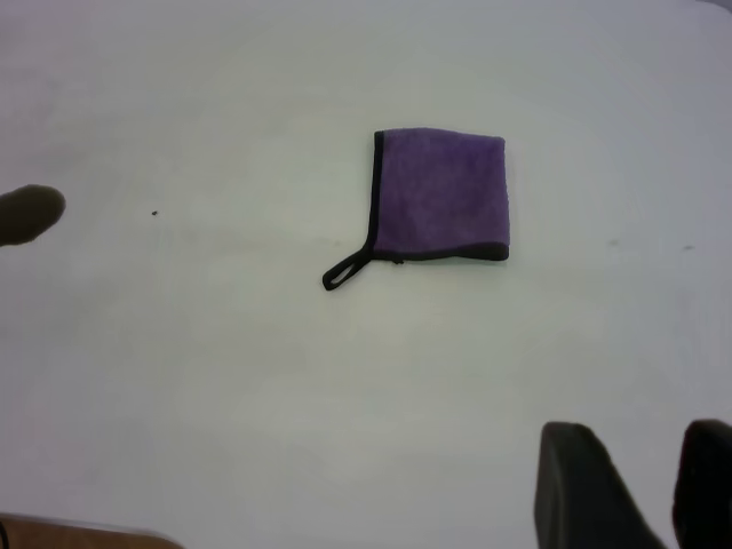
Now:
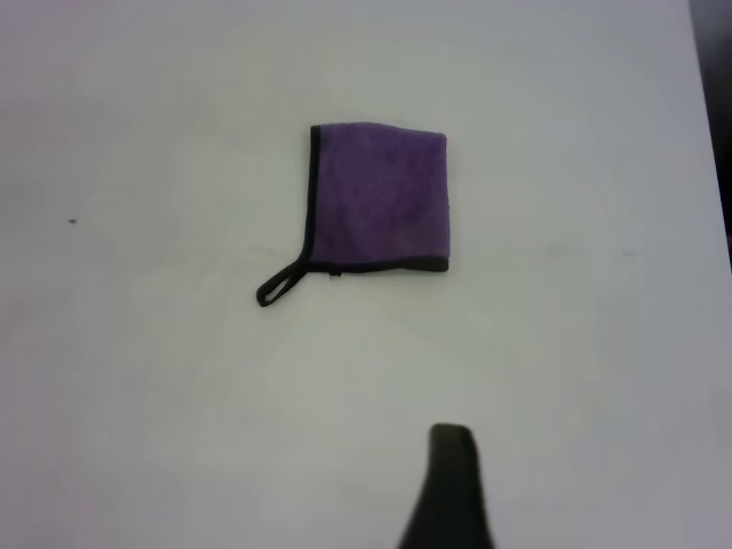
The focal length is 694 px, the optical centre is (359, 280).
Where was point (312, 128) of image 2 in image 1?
[376, 133]
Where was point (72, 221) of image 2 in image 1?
[154, 213]
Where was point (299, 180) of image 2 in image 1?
[363, 180]
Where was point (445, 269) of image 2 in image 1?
[505, 257]
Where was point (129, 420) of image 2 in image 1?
[200, 390]
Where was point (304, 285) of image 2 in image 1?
[368, 272]
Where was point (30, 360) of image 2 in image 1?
[110, 334]
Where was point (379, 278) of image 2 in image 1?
[440, 267]
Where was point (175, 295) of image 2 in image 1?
[246, 279]
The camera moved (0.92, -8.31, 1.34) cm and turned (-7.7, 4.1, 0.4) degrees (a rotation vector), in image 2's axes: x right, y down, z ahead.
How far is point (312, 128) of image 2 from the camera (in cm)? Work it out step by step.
Same point in image 1: (376, 133)
Lens distortion: small
With the camera's turn undone = (376, 133) rotated by (7.7, -4.1, -0.4) degrees = (325, 32)
Disparity in y = 32 - 128 = -96 px
Pixels from centre = 32 - 280 = -248 px
Depth = (focal length · move down - pixels from centre · move ahead) / disparity = (694 · (-8.31) - (-248) · 1.34) / (-96) = (-5767.14 - (-332.32)) / (-96) = -5434.82 / (-96) = 56.6 cm
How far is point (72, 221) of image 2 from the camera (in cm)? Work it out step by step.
Same point in image 1: (154, 213)
Lens distortion: small
With the camera's turn undone = (154, 213) rotated by (7.7, -4.1, -0.4) degrees = (92, 116)
Disparity in y = 116 - 221 = -105 px
Pixels from centre = 116 - 280 = -164 px
Depth = (focal length · move down - pixels from centre · move ahead) / disparity = (694 · (-8.31) - (-164) · 1.34) / (-105) = (-5767.14 - (-219.76)) / (-105) = -5547.38 / (-105) = 52.8 cm
